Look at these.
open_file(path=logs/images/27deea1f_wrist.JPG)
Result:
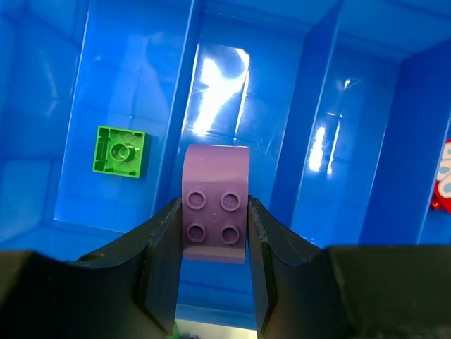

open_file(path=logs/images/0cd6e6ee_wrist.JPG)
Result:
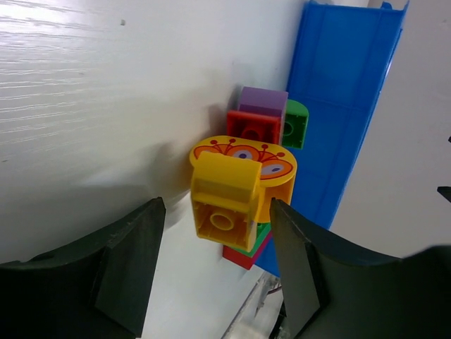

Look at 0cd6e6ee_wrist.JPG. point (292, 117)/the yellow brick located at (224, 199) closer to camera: the yellow brick located at (224, 199)
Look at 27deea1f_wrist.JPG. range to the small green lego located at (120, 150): 19.1 cm
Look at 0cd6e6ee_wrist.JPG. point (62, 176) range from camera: 9.9 cm
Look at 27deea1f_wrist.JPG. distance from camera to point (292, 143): 19.2 cm
